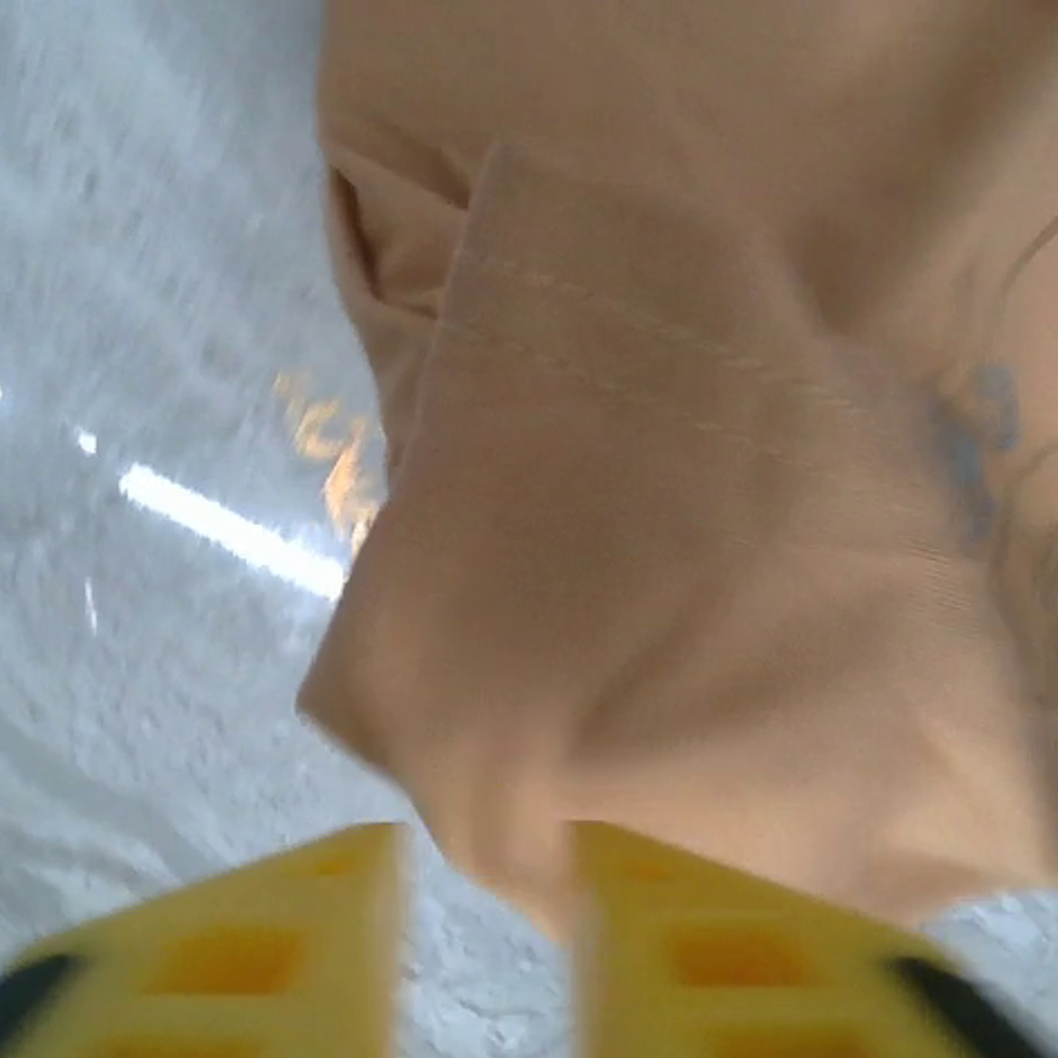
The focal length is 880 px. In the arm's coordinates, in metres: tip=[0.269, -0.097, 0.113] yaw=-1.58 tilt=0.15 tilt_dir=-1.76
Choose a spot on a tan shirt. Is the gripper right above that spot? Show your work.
Tan shirt: pixel (709, 516)
Spot straight below the gripper: (442, 659)
Offset right in the image ≈ 0.046 m
Offset up in the image ≈ 0.010 m
Image right, in the arm's axes = (cos(yaw), sin(yaw)) = (cos(-1.58), sin(-1.58)) = (-0.009, -1.000)
Image up, in the arm's axes = (-sin(yaw), cos(yaw)) = (1.000, -0.009)
Move = offset right × image right + offset up × image up = 0.046 × (-0.009, -1.000) + 0.010 × (1.000, -0.009) = (0.010, -0.046) m
Target = tip + move = (0.269, -0.097) + (0.010, -0.046) = (0.279, -0.143) m
Distance to move = √(0.010² + (-0.046)²) = 0.047 m
Lined up (within 0.02 m)? 0.047 ≥ 0.02, so no
